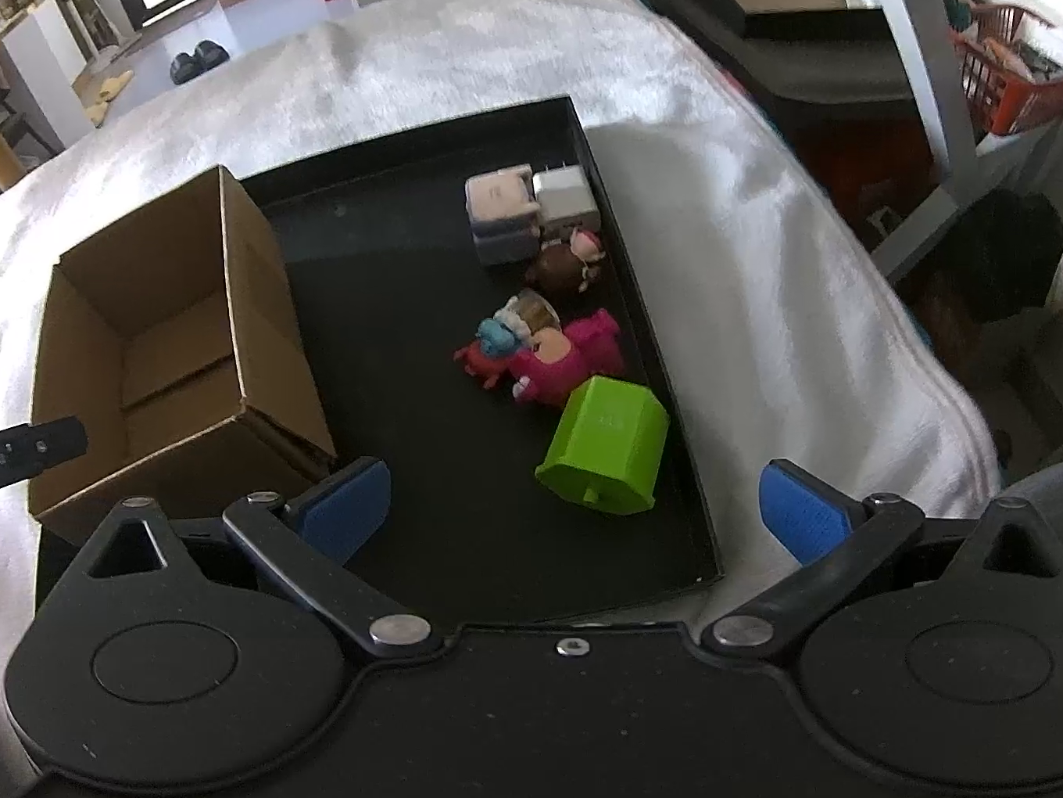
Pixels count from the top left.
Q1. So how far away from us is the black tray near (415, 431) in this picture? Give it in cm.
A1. The range from the camera to the black tray near (415, 431) is 29.0cm.

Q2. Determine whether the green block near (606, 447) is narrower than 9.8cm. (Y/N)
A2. Y.

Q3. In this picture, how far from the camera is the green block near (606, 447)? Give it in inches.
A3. Looking through the camera, the green block near (606, 447) is about 9.2in away.

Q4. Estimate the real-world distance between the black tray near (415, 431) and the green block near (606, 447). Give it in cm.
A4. The distance from the black tray near (415, 431) to the green block near (606, 447) is 11.1cm.

